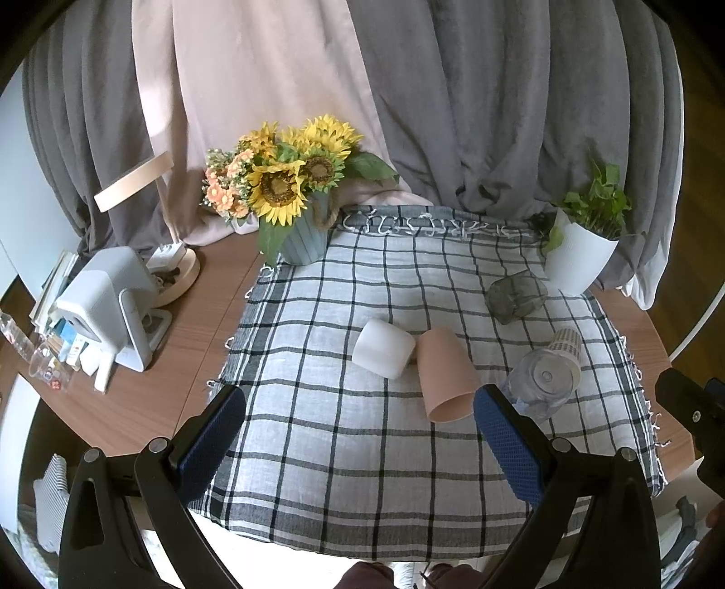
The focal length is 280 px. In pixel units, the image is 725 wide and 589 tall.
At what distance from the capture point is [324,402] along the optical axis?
0.342 metres

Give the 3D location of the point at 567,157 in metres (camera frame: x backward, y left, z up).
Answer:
(-0.392, -0.432, 0.311)

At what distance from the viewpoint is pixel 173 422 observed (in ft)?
1.054

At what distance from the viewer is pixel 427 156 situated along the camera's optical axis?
0.481 m

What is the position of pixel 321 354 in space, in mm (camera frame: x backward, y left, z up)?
(-390, 53, -67)

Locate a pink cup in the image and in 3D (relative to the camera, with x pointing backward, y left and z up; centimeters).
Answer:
(445,376), at (-28.7, -9.4, -7.5)

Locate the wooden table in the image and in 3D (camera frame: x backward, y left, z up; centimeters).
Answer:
[181,363], at (-39.4, 29.8, -9.3)

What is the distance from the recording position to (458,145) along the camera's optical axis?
0.446 metres

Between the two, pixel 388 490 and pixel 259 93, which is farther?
pixel 259 93

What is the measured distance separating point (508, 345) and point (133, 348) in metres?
0.622

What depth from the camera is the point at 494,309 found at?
1.344 ft

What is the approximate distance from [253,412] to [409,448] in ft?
0.674

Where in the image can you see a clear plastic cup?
(542, 381)

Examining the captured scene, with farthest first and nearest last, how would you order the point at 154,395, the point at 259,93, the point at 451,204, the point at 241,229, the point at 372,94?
1. the point at 241,229
2. the point at 451,204
3. the point at 372,94
4. the point at 259,93
5. the point at 154,395

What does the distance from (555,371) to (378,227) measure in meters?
0.469

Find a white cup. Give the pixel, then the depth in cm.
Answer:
[383, 348], 32.7 cm

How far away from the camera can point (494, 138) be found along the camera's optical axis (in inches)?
16.36

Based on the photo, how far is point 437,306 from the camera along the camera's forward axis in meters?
0.443

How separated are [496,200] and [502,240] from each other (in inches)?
3.68

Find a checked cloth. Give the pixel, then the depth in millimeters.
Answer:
(363, 453), 293 millimeters

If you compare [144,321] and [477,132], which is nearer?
[477,132]

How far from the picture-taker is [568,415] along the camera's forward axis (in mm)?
288

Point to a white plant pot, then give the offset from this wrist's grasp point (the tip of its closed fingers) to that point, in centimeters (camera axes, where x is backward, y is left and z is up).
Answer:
(578, 258), offset (-25.0, -39.4, 12.2)
